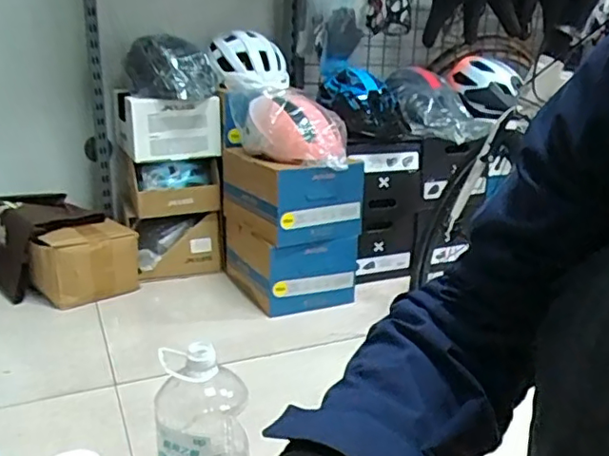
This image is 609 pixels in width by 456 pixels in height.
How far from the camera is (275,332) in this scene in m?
1.36

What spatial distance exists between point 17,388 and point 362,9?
117.2cm

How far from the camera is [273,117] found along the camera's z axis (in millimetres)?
1343

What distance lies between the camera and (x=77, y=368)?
1146 millimetres

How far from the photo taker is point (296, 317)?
55.18 inches

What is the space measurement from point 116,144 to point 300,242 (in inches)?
23.11

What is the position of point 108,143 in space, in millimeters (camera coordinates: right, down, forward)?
(-520, -224, 1576)

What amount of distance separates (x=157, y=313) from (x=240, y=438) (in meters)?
0.65

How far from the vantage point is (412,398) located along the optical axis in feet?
1.18

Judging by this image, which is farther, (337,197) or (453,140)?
(453,140)

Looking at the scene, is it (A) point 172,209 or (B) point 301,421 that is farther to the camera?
(A) point 172,209

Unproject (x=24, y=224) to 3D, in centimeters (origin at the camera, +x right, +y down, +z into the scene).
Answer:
(-66.6, -0.8, 140.8)

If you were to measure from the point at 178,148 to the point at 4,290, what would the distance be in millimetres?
534

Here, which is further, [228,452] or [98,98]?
[98,98]

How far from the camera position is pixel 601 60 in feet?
0.95

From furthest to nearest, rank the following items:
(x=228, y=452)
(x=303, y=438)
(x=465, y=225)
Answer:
(x=465, y=225)
(x=228, y=452)
(x=303, y=438)

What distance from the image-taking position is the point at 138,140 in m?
1.44

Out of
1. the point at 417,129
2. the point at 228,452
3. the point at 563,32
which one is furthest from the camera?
the point at 417,129

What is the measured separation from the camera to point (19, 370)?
1.14 m

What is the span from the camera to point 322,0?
1.44 m

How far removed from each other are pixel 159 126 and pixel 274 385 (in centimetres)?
68.7

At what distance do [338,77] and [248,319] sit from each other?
656mm

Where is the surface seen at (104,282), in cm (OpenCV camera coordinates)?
(-48.3, 13.2, 142.9)
